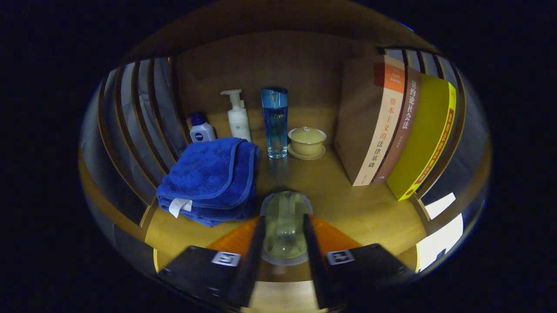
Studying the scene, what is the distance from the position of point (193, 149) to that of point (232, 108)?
0.434 feet

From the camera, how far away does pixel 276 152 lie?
1.090 ft

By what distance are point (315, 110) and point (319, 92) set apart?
0.172 ft

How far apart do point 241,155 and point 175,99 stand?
10.81 inches

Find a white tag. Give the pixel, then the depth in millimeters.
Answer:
(176, 207), 163 millimeters

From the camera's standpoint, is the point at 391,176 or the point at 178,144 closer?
the point at 391,176

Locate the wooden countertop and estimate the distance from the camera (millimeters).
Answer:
(348, 204), 222 millimeters

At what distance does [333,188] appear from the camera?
0.255 meters

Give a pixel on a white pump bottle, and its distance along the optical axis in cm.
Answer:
[238, 116], 28.6 cm

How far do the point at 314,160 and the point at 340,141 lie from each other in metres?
0.086

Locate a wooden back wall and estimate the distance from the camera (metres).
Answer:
[278,65], 0.240 metres

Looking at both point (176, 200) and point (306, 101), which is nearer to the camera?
point (176, 200)

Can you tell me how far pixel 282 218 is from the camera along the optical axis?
0.479 feet

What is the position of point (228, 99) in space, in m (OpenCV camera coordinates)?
(-0.130, -0.171, 0.290)

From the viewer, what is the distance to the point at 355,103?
0.222 meters

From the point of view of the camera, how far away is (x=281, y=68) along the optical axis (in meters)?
0.244

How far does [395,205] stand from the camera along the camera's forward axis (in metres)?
0.201

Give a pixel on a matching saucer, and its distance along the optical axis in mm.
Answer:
[307,158], 313 mm

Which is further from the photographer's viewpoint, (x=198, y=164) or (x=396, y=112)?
(x=198, y=164)

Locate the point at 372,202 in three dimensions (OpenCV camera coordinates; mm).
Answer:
(167, 86, 218)

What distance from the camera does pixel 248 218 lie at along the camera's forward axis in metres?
0.208

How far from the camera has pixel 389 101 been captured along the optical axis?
0.139 metres
